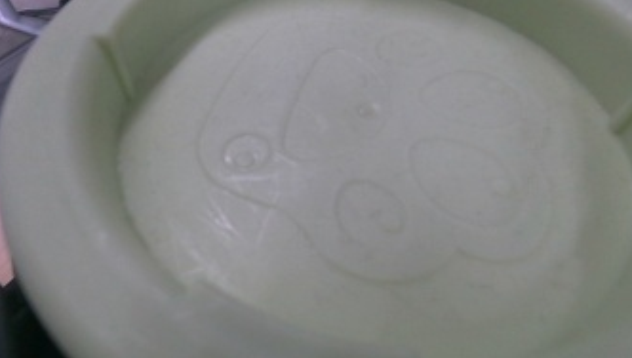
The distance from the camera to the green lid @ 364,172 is 4.3 in.
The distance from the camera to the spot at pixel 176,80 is 5.2 in.
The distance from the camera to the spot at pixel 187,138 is 4.4 in.
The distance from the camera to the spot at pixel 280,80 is 5.5 in.
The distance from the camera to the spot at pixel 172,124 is 4.5 in.
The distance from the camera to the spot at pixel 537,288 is 3.6 in.
